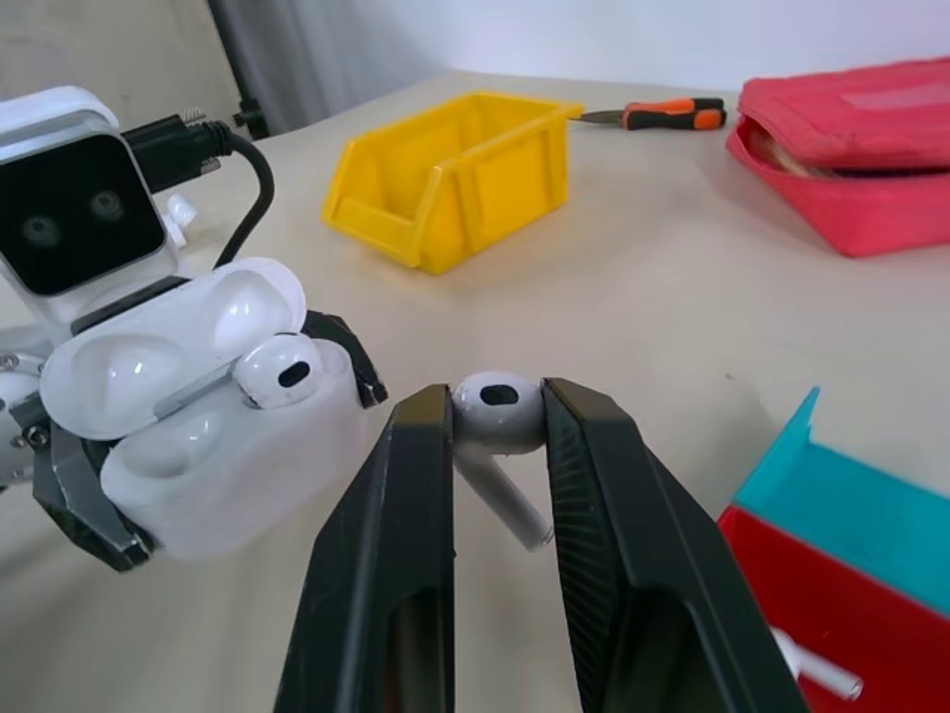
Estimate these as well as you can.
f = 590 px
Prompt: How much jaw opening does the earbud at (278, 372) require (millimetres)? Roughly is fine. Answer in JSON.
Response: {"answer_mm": 17}

